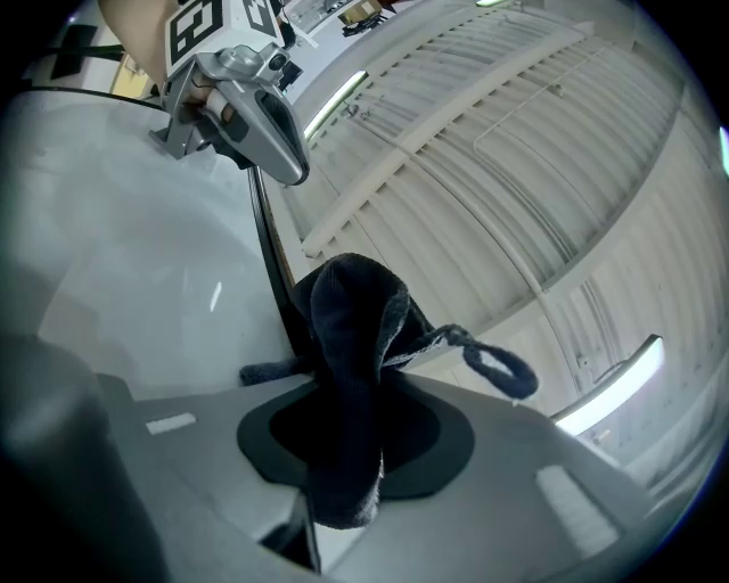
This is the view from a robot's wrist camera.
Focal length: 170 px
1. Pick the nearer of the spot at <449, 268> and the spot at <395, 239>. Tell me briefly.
The spot at <449, 268> is nearer.
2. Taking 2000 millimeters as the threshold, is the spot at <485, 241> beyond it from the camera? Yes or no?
No
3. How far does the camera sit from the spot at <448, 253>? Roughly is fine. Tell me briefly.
Its depth is about 1102 millimeters.
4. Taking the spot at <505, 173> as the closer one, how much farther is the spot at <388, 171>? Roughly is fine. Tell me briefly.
The spot at <388, 171> sits 440 millimeters further back.
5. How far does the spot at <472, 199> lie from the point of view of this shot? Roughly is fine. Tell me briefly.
I'd estimate 996 millimeters.
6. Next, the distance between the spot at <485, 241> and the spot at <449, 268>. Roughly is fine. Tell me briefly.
approx 300 millimeters
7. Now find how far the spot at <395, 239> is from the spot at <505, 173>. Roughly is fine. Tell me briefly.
Roughly 950 millimeters in a straight line.
